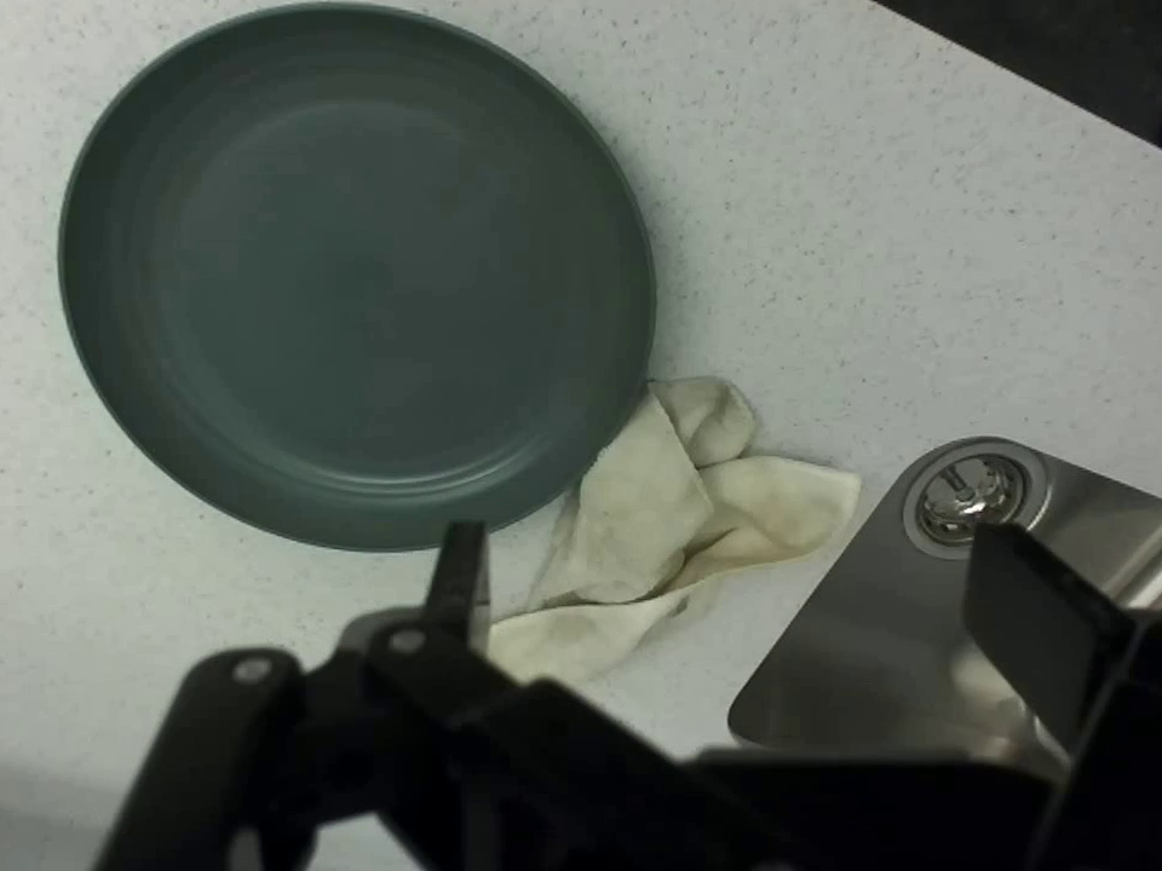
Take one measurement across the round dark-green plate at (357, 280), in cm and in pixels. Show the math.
Actual size: about 24.8 cm
Opposite edges: (81, 357), (630, 194)
Size in pixels = sqrt((630 - 81)^2 + (357 - 194)^2) = 573 px
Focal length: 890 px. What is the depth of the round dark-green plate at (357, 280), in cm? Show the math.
Depth = focal length * actual size / size in pixels = 890 * 24.8 / 573 = 38.5 cm
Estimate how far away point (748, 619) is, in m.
0.531
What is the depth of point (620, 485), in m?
0.422
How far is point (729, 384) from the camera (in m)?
0.445
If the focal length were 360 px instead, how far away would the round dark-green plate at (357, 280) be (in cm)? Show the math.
Depth = focal length * actual size / size in pixels = 360 * 24.8 / 573 = 15.6 cm
